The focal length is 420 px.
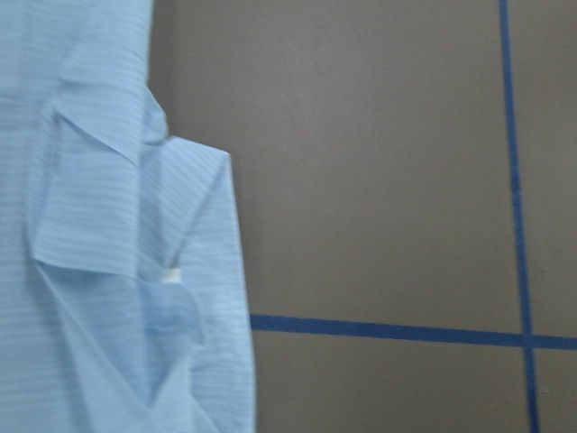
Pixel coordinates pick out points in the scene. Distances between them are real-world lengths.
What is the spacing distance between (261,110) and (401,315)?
176 millimetres

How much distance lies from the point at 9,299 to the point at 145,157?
0.109 metres

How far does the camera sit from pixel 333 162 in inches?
12.02

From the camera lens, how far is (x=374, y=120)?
1.061ft

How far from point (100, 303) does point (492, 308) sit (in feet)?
0.881

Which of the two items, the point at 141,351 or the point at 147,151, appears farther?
the point at 147,151

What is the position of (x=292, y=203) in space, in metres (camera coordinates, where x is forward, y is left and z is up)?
(0.290, -0.002, 0.008)

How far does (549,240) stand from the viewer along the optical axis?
0.338 m

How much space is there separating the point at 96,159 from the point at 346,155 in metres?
0.169

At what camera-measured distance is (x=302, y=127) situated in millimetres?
306

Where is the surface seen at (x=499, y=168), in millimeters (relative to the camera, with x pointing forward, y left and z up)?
(343, -172, 39)

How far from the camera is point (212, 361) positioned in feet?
0.806

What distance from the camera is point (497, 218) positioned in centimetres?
33.0

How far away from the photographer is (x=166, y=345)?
0.239 metres

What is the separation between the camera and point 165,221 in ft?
0.843

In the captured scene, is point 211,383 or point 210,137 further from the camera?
point 210,137

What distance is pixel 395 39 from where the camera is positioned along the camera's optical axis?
1.139ft

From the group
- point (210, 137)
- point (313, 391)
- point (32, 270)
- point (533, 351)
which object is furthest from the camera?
point (533, 351)

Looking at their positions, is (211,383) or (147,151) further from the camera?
(147,151)

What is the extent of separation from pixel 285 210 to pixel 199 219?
59 millimetres

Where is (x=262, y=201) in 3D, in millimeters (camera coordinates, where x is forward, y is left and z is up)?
(284, 18, 9)

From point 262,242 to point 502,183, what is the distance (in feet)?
0.677

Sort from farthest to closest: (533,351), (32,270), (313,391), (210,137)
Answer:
(533,351) > (210,137) > (313,391) > (32,270)
